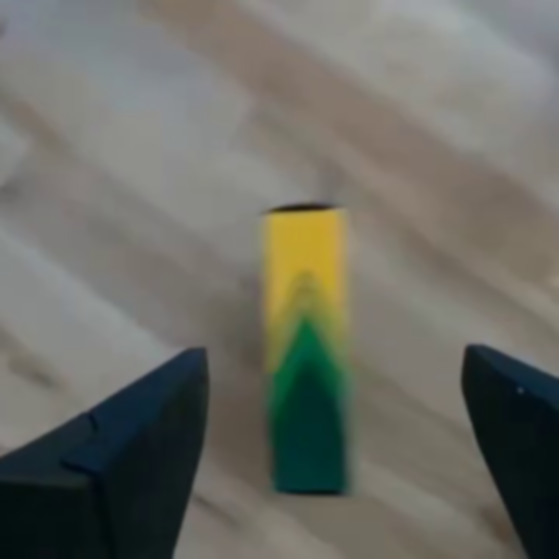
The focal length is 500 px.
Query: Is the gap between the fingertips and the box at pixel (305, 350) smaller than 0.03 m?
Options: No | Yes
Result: No
